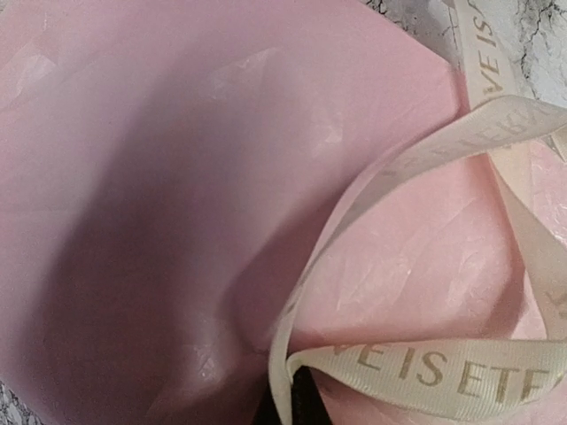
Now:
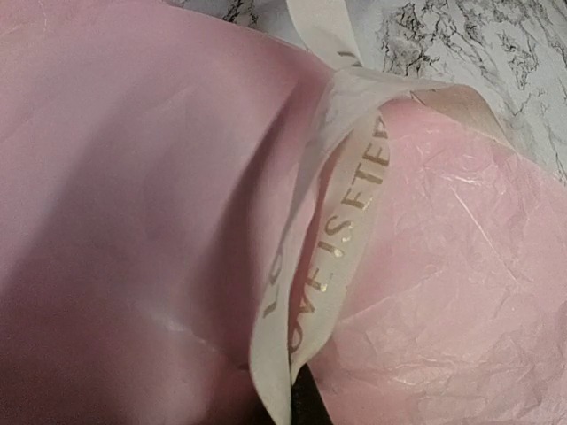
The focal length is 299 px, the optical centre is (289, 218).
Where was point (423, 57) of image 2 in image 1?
[554, 6]
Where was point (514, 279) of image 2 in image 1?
out of view
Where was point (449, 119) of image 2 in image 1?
out of view
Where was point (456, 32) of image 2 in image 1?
out of view
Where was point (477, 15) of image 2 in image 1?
out of view
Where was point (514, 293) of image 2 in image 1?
out of view
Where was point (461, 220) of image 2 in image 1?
out of view
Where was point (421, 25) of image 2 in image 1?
out of view
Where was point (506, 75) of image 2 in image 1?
out of view
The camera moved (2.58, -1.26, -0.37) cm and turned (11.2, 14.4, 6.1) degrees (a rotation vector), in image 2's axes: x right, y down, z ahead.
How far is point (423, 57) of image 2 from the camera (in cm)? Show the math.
Match in image 1: (554, 6)
Lens distortion: too large to triangulate
Depth ≈ 15.1 cm
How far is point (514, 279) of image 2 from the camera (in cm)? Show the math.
Match in image 1: out of view, so can't triangulate
Depth ≈ 11.0 cm
